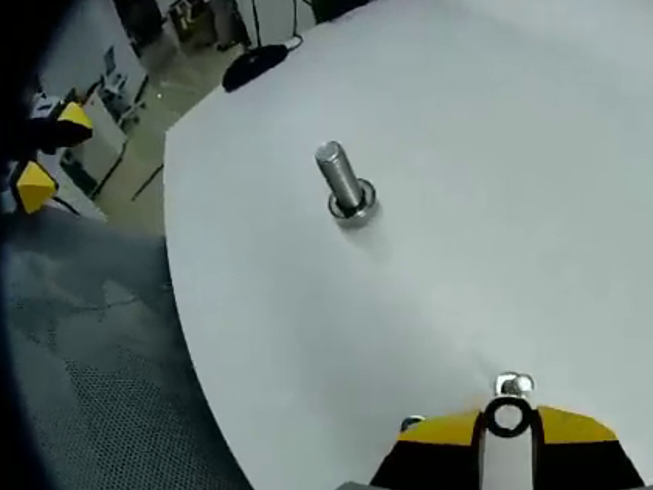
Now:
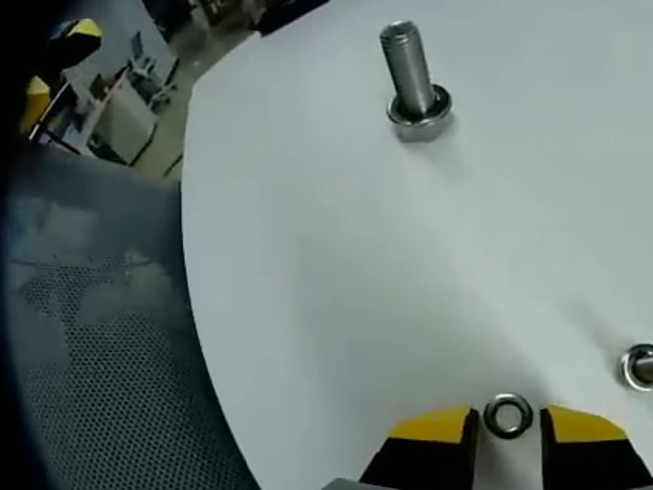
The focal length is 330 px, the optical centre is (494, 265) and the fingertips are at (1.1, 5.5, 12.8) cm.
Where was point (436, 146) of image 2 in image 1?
[366, 231]
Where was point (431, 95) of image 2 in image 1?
[360, 193]
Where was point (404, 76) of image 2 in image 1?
[336, 183]
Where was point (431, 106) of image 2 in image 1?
[361, 200]
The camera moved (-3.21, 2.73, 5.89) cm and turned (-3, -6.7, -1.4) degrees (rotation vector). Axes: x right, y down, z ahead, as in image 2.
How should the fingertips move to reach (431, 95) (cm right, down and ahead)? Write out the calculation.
In image 1: (360, 193)
Lens distortion: too large to triangulate
Estimated depth ~ 15.6 cm
Right of the camera ~ -3.3 cm
Down from the camera ~ -9.0 cm
Offset = (right, down, depth) - fingertips = (-3.3, -9.0, 15.6) - (1.1, 5.5, 12.8) = (-4.4, -14.5, 2.8) cm
If I closed now, would that point be between the fingertips? no
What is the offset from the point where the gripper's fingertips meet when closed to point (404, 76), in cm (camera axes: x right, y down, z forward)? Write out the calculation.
In image 1: (336, 183)
Lens distortion: too large to triangulate
Estimated depth ~ 13.7 cm
Right of the camera ~ -4.4 cm
Down from the camera ~ -9.2 cm
Offset = (right, down, depth) - fingertips = (-4.4, -9.2, 13.7) - (1.1, 5.5, 12.8) = (-5.5, -14.7, 0.9) cm
If I closed now, would that point be between the fingertips? no
